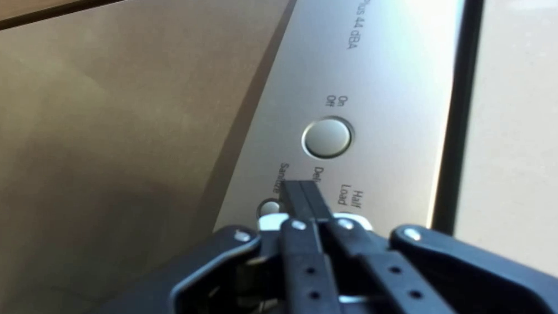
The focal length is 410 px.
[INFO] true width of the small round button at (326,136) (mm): 23
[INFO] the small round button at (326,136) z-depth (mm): 198
